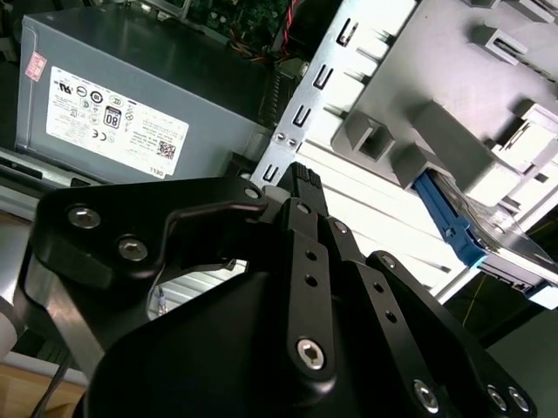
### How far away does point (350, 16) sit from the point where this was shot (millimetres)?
The depth is 152 mm.

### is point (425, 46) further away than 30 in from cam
no

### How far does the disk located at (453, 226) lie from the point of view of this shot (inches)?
The depth is 10.6 in.

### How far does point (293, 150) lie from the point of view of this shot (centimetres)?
That's 18.9 cm.

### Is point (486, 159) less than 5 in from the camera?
no

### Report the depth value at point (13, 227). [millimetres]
I'd say 430 mm.

